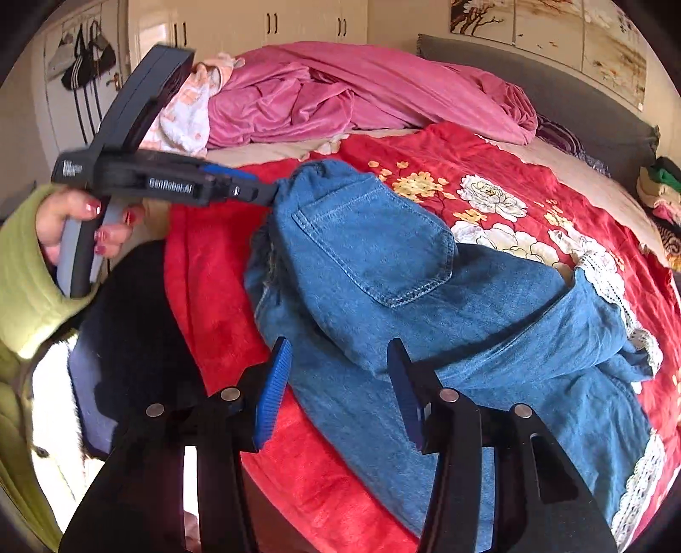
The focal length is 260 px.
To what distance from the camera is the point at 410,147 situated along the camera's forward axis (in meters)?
0.463

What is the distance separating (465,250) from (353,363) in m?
0.125

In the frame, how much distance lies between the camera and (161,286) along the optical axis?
233mm

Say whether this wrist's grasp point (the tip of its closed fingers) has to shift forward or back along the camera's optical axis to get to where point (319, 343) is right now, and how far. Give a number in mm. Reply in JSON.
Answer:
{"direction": "forward", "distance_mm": 37}

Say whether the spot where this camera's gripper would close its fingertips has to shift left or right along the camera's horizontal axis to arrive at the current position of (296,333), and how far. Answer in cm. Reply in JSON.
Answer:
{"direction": "left", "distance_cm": 2.9}

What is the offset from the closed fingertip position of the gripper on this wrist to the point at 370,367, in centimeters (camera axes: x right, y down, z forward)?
(1.8, 1.5, 1.9)

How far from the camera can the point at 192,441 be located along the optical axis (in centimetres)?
5.6

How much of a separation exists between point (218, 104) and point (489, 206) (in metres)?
0.621

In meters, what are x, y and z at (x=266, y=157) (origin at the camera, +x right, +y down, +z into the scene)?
(-0.137, -0.235, 0.449)

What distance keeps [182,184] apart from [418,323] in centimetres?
16.7

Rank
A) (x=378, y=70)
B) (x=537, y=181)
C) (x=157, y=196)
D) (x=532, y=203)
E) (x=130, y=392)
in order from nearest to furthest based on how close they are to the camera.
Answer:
1. (x=157, y=196)
2. (x=130, y=392)
3. (x=532, y=203)
4. (x=537, y=181)
5. (x=378, y=70)

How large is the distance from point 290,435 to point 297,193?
0.177m

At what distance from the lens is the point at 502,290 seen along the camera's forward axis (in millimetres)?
148

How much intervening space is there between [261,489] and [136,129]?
25.6 centimetres

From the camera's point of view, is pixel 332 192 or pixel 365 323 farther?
pixel 332 192

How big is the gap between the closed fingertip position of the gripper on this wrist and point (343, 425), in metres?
0.049

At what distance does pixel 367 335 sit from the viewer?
156 mm

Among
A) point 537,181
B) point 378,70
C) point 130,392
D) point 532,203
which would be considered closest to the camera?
point 130,392

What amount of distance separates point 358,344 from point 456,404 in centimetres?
8.6

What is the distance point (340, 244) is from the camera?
0.192m

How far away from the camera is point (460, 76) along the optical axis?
0.568 m

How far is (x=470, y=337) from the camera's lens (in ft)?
0.477

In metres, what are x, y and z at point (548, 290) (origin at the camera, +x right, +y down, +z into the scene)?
(0.149, 0.007, 0.140)

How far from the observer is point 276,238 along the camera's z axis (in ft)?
0.609

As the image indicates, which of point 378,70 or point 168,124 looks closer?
point 168,124

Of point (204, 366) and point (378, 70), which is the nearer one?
point (204, 366)

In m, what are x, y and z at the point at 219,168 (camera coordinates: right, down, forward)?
(-0.110, -0.104, 0.211)
